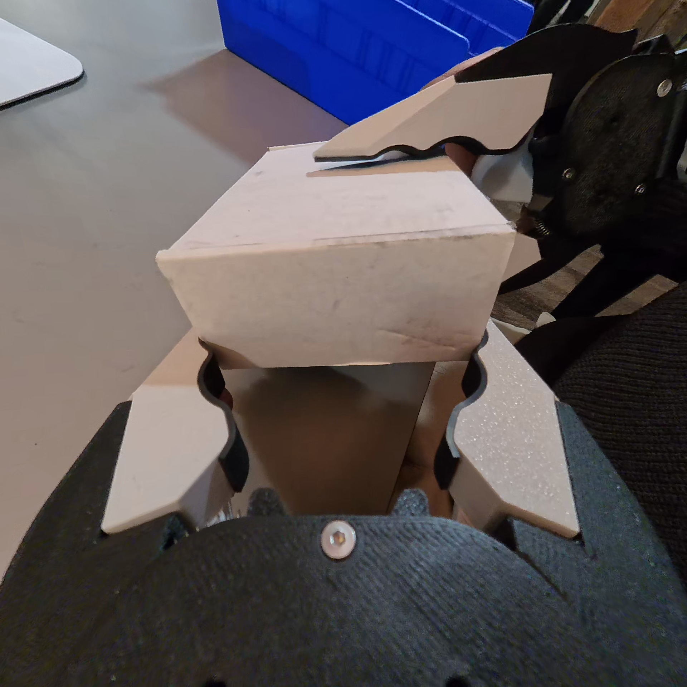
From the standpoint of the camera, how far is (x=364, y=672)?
0.123ft

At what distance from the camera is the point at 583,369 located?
23.6 cm

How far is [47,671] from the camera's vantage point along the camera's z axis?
0.04 metres

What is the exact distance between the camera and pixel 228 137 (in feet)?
0.87

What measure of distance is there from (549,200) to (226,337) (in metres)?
0.17

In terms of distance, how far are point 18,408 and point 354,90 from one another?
36.2cm

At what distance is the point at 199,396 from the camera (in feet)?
0.28

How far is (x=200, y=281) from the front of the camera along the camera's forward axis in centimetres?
8.8

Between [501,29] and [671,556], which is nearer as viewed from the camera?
[671,556]

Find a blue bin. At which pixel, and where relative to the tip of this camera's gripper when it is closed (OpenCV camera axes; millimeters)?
(353, 55), offset (9, -251, 114)

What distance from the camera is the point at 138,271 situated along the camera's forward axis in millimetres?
185

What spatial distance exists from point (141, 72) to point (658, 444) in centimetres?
50.7

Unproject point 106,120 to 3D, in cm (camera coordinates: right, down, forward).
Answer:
(-19.7, -18.5, 23.9)

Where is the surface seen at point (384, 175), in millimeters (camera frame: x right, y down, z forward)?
(17, -69, 118)

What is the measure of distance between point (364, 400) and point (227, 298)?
11.2cm

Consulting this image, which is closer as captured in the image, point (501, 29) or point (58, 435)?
point (58, 435)

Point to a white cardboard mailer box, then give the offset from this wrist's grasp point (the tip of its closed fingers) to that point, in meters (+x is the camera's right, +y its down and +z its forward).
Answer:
(334,260), offset (-0.003, -0.009, -0.070)

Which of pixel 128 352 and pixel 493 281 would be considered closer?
pixel 493 281

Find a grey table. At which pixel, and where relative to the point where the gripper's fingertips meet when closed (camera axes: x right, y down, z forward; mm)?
(93, 241), offset (-162, -51, 34)

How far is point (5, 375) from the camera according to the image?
0.14 m
